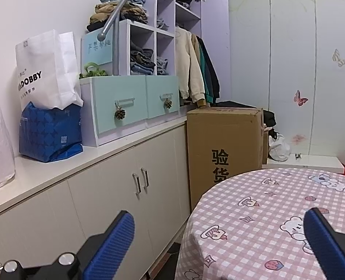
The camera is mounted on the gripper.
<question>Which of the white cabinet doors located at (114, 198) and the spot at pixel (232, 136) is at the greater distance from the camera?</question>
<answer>the spot at pixel (232, 136)</answer>
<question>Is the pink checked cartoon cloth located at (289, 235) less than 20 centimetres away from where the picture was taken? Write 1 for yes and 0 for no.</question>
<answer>0</answer>
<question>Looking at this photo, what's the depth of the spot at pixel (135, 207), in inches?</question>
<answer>39.1 inches</answer>
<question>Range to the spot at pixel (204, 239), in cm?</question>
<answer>40.4 centimetres</answer>
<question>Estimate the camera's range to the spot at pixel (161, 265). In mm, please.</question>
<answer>1179 millimetres</answer>
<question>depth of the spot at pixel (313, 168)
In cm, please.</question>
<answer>141.7 centimetres</answer>
